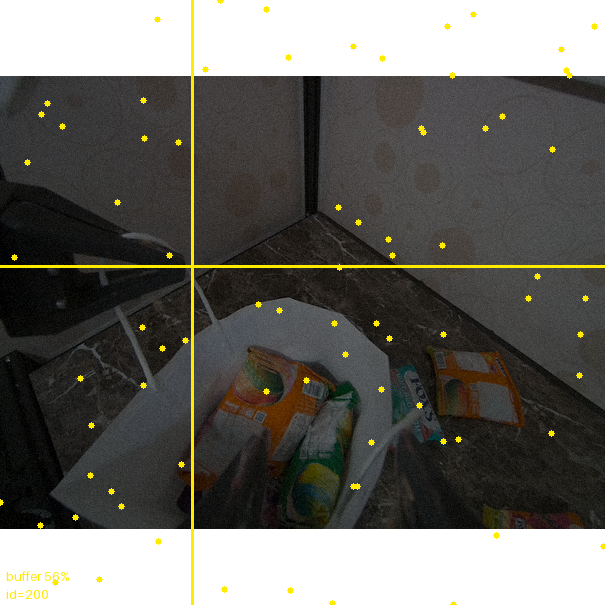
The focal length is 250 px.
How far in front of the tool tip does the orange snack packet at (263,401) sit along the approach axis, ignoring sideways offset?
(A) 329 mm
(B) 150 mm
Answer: B
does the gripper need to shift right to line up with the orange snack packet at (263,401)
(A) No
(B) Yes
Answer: A
